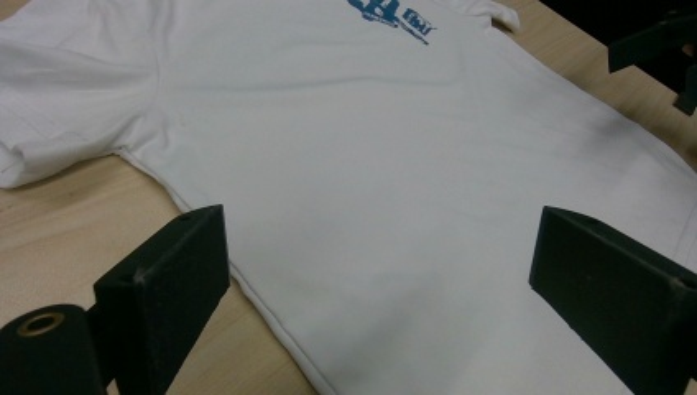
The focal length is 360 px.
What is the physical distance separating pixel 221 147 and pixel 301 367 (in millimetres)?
115

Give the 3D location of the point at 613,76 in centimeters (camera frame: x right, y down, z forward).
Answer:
(28.1, -12.8, 37.4)

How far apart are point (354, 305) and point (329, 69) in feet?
0.541

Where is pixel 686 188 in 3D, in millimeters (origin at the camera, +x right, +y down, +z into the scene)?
(273, -8, 287)

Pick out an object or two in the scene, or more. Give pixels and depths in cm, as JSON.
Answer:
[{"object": "shirt", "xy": [395, 165], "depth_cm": 21.3}]

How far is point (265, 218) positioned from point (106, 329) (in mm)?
110

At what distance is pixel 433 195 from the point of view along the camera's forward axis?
20.8 cm

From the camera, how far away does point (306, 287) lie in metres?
0.156

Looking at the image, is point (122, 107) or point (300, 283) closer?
point (300, 283)

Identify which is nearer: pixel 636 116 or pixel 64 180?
pixel 64 180

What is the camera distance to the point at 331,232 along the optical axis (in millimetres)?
176

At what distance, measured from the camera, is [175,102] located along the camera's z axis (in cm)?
19.5

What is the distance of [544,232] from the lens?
0.090 m

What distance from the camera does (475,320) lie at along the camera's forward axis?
16.9cm

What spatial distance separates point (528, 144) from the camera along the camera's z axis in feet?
0.864

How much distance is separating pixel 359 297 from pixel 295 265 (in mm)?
32

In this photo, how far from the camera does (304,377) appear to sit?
0.447 ft

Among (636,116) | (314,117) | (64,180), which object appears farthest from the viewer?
(636,116)
